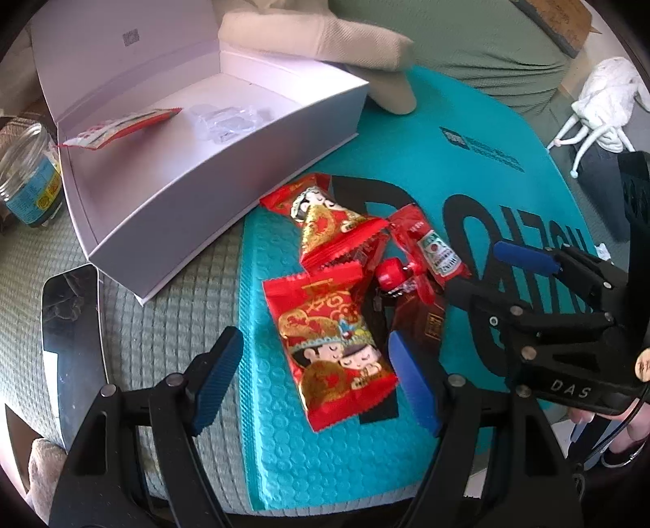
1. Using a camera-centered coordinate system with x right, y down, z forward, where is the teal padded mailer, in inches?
(7.8, -3.8, 9.3)
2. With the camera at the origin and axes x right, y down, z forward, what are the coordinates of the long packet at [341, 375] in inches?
(0.5, 2.2, 4.4)
